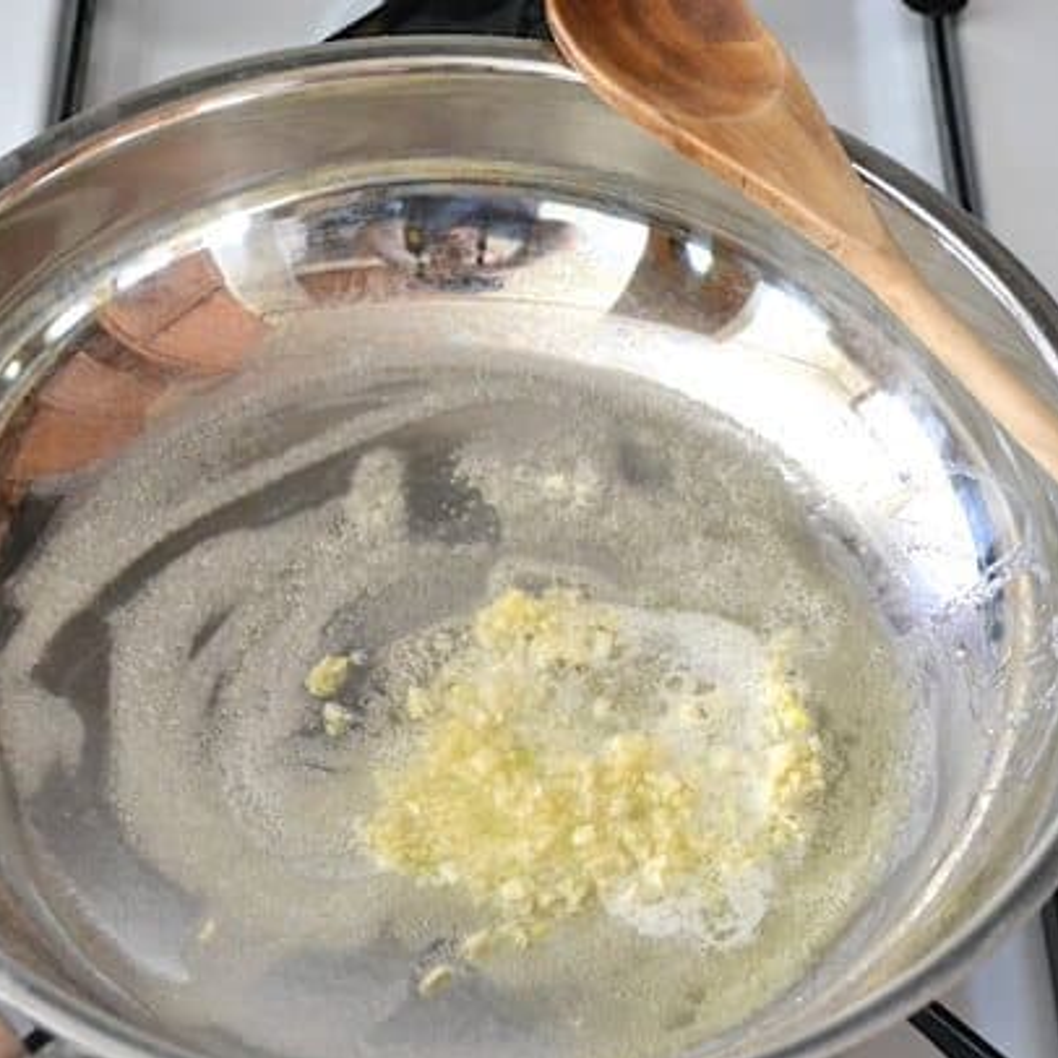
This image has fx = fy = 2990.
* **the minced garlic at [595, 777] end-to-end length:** 9.2 centimetres
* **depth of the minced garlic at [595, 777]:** 53.0 centimetres
